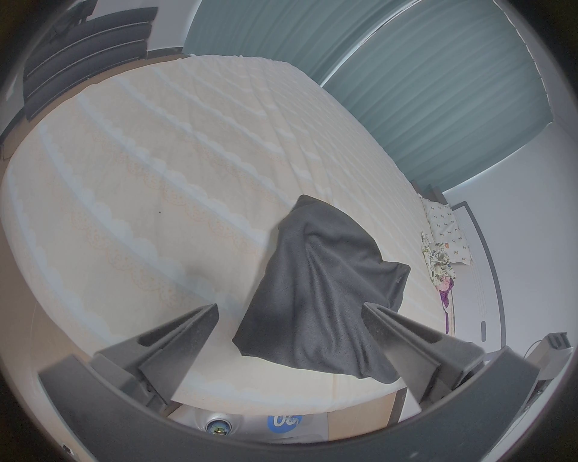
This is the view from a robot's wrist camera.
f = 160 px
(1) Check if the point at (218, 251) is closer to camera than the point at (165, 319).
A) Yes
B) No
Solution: B)
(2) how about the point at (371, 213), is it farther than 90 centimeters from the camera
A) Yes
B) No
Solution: B)
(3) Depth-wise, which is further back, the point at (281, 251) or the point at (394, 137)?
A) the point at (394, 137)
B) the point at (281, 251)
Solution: A)
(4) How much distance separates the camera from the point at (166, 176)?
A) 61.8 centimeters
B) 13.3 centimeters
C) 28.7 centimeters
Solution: B)
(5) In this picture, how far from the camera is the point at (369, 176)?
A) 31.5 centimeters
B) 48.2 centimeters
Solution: B)
